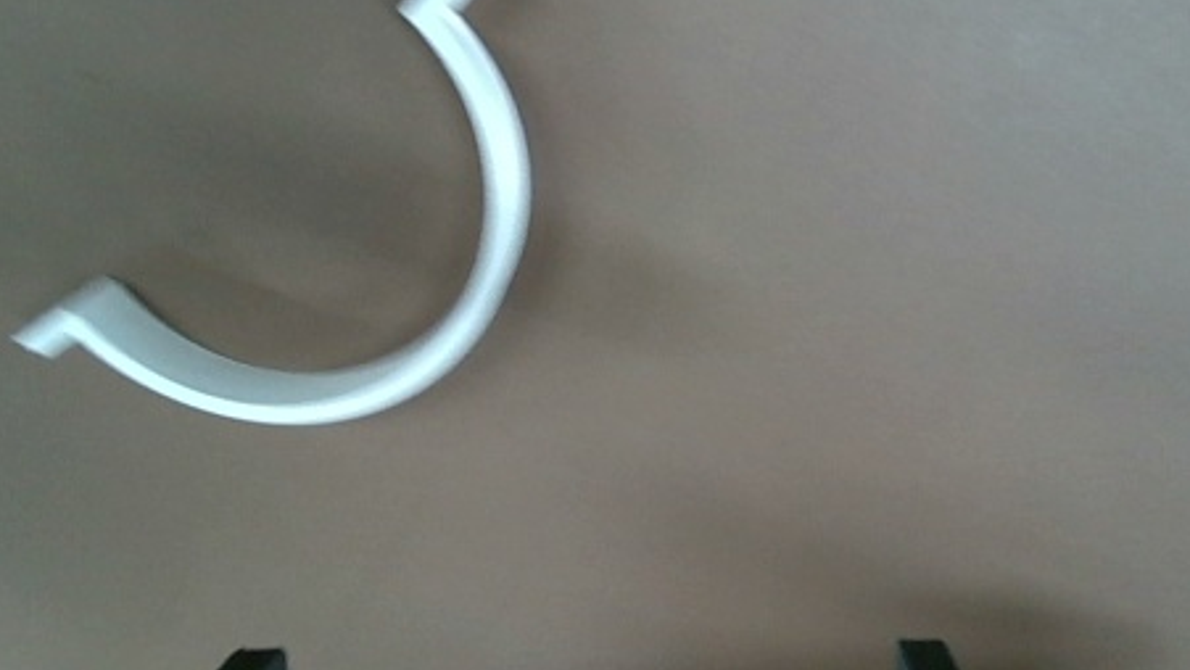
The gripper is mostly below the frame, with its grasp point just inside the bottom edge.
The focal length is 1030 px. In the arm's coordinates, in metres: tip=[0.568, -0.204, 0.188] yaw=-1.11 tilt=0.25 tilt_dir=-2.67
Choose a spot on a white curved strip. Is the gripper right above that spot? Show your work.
White curved strip: pixel (101, 320)
Spot straight below the gripper: (629, 273)
Offset right in the image ≈ -0.173 m
Offset up in the image ≈ -0.008 m
Image right, in the arm's axes = (cos(yaw), sin(yaw)) = (cos(-1.11), sin(-1.11)) = (0.445, -0.896)
Image up, in the arm's axes = (-sin(yaw), cos(yaw)) = (0.896, 0.445)
Move = offset right × image right + offset up × image up = -0.173 × (0.445, -0.896) + (-0.008) × (0.896, 0.445) = (-0.084, 0.151) m
Goal = tip + move = (0.568, -0.204) + (-0.084, 0.151) = (0.484, -0.053) m
Length of the move = √((-0.084)² + 0.151²) = 0.173 m
Lined up (within 0.02 m)? 0.173 ≥ 0.02, so no
